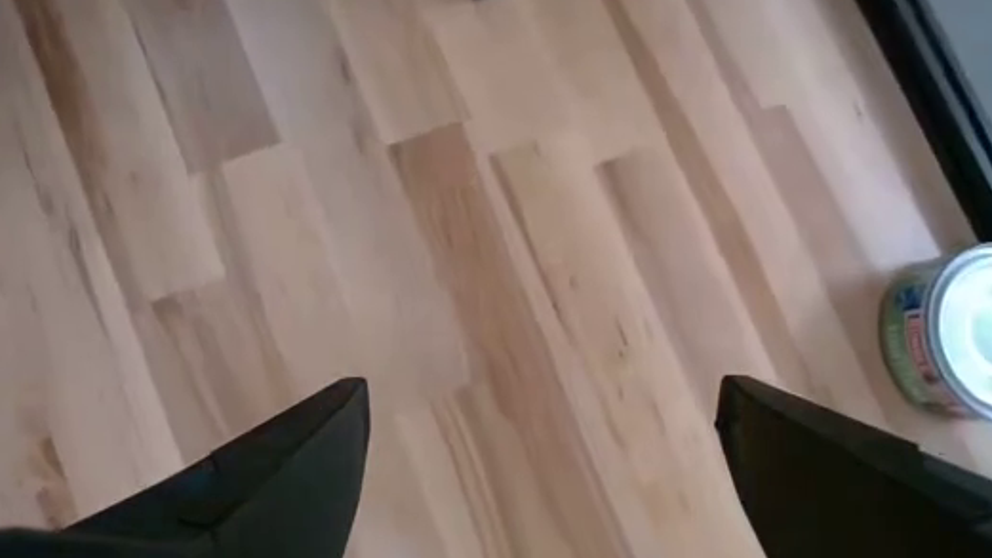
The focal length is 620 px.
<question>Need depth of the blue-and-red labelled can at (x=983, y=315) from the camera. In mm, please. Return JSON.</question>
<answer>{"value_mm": 285}</answer>
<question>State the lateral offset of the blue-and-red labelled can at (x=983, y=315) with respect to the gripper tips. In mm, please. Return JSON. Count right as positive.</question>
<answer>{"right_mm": 218}</answer>
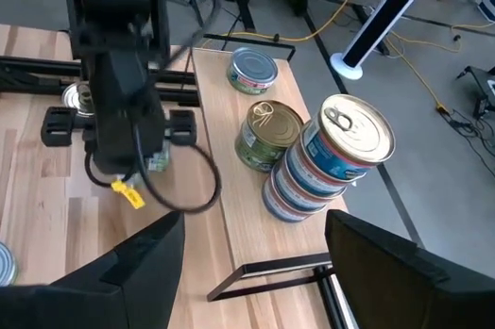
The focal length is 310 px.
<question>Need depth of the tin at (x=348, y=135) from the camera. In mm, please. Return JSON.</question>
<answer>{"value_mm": 306}</answer>
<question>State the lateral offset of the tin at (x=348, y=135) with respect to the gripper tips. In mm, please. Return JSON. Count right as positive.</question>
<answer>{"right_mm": 106}</answer>
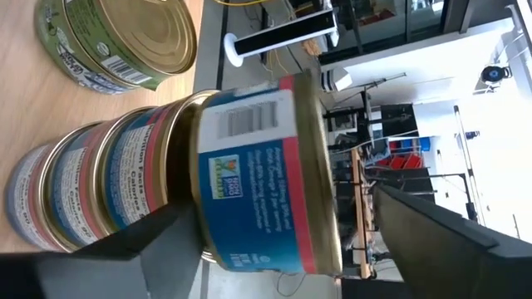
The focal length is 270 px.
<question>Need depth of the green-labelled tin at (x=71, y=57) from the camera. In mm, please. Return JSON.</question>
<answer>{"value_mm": 176}</answer>
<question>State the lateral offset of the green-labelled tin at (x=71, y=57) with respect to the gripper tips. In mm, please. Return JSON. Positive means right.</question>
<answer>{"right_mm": -143}</answer>
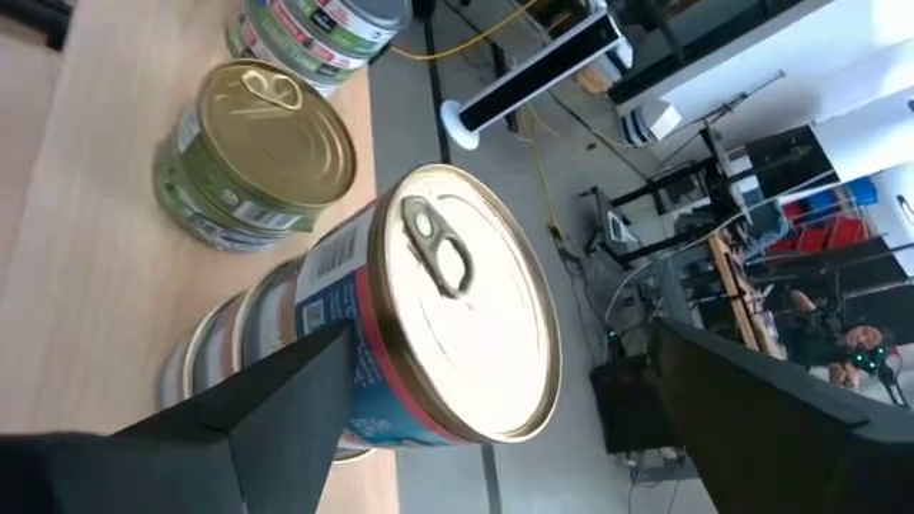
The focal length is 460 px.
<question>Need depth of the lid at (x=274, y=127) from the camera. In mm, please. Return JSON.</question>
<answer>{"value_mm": 236}</answer>
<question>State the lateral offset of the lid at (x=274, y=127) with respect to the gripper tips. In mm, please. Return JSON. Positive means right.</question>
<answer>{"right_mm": -109}</answer>
